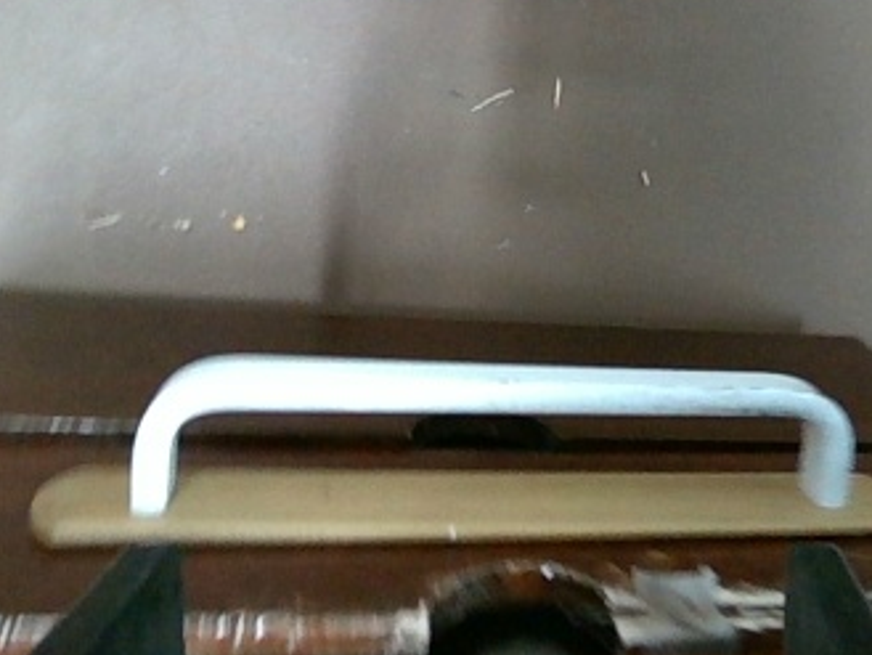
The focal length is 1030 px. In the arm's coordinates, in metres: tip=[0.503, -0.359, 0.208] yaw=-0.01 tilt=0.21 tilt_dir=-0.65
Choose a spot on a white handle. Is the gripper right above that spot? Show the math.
White handle: pixel (237, 383)
Spot straight below the gripper: (451, 406)
Error right in the image ≈ -0.045 m
Error up in the image ≈ 0.010 m
Image right, in the arm's axes = (cos(yaw), sin(yaw)) = (cos(-0.01), sin(-0.01)) = (1.000, -0.010)
Image up, in the arm's axes = (-sin(yaw), cos(yaw)) = (0.010, 1.000)
Move = error right × image right + error up × image up = -0.045 × (1.000, -0.010) + 0.010 × (0.010, 1.000) = (-0.045, 0.010) m
Goal = tip + move = (0.503, -0.359) + (-0.045, 0.010) = (0.458, -0.349) m
Distance to move = √((-0.045)² + 0.010²) = 0.046 m
Lined up (within 0.02 m)? 0.046 ≥ 0.02, so no
